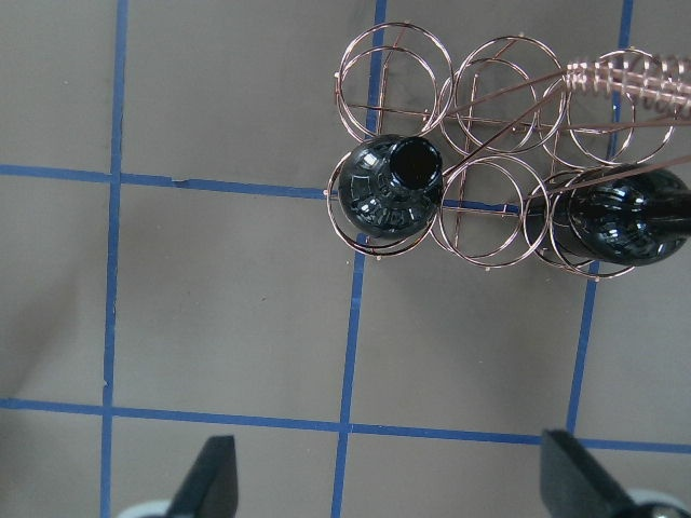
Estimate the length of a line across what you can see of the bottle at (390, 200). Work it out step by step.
Actual size ≈ 6.8 cm
Edge pixels: (390, 135), (390, 237)
Apparent size = 237 − 135 = 102 px
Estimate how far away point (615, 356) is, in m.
0.52
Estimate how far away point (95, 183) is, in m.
0.49
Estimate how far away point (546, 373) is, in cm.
52.1
